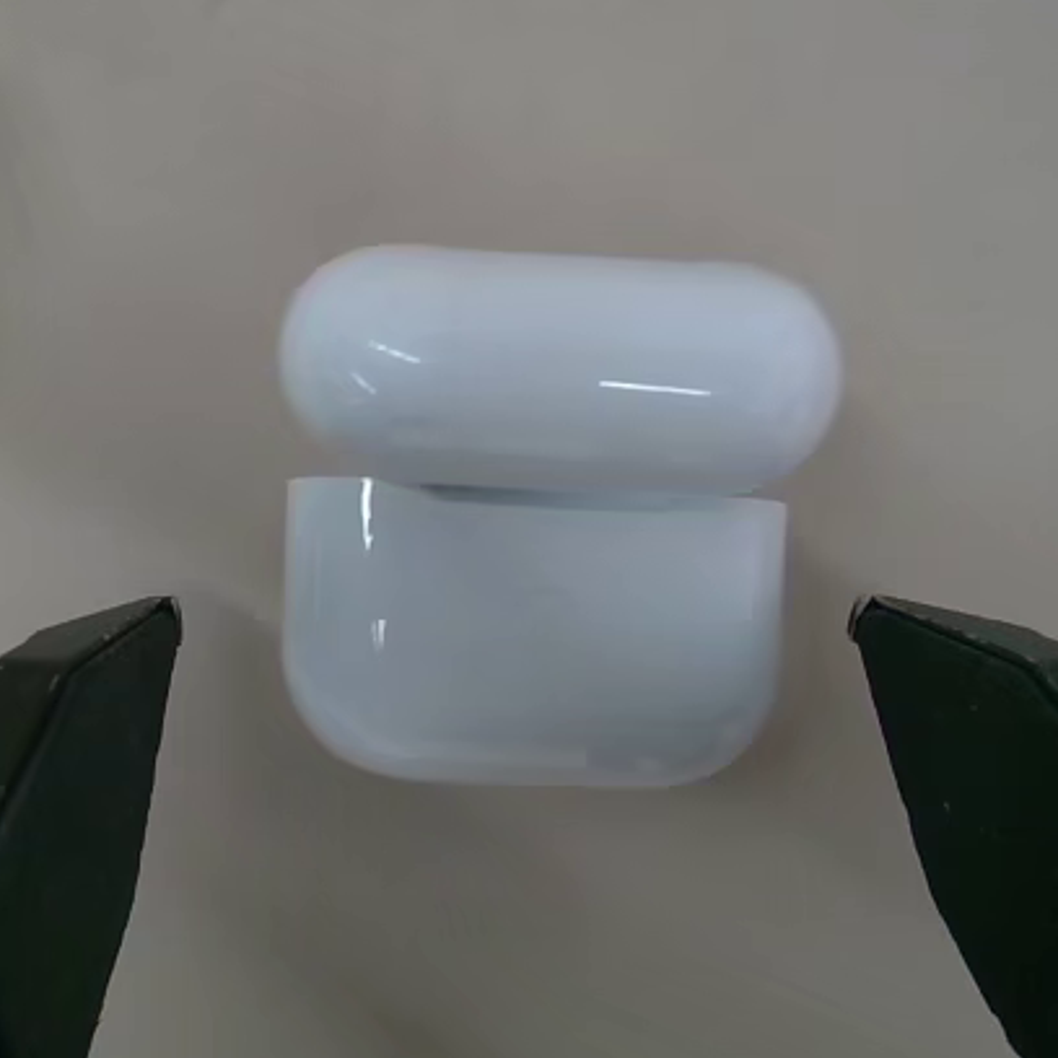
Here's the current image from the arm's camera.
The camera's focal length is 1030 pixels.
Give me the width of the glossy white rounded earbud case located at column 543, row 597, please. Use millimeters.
47 mm.
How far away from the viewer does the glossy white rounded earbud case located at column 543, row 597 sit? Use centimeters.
9.4 cm.
